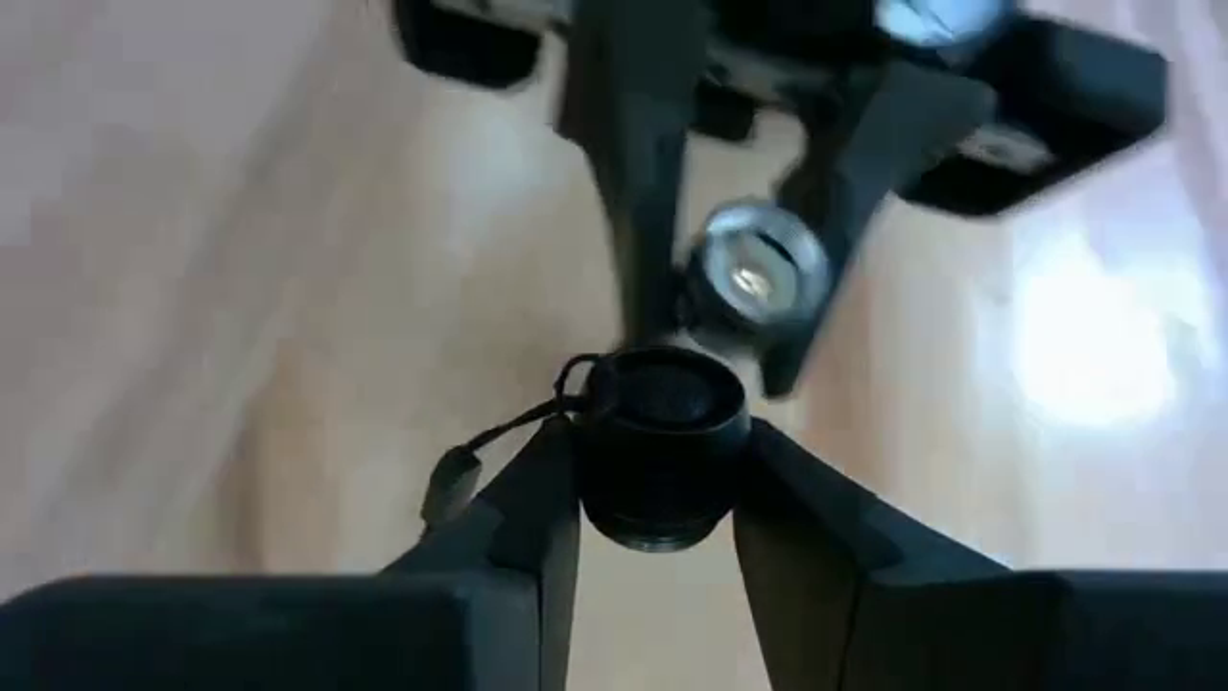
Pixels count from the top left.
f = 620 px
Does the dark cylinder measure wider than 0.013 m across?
yes
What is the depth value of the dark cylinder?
0.091 m
